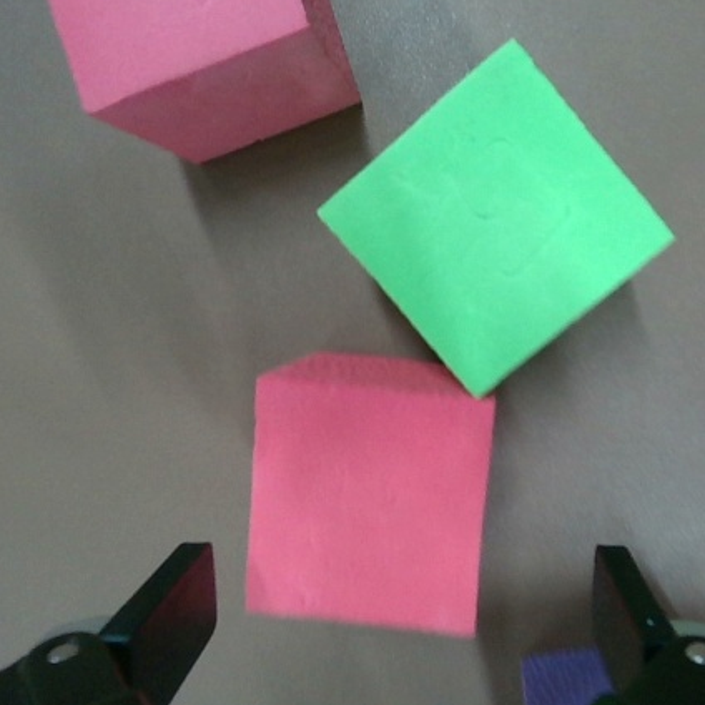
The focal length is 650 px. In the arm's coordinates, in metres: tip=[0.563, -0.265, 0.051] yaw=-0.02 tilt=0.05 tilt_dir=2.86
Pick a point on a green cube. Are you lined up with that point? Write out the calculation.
Green cube: pixel (496, 221)
Spot straight below the gripper: (403, 581)
Error right in the picture ≈ 0.025 m
Error up in the picture ≈ 0.090 m
Picture right, in the arm's axes = (cos(yaw), sin(yaw)) = (cos(-0.02), sin(-0.02)) = (1.000, -0.020)
Picture up, in the arm's axes = (-sin(yaw), cos(yaw)) = (0.020, 1.000)
Move = error right · picture right + error up · picture up = 0.025 · (1.000, -0.020) + 0.090 · (0.020, 1.000) = (0.027, 0.089) m
Target = tip + move = (0.563, -0.265) + (0.027, 0.089) = (0.590, -0.176) m
Distance to move = √(0.027² + 0.089²) = 0.093 m
Lined up (within 0.02 m)? 0.093 ≥ 0.02, so no
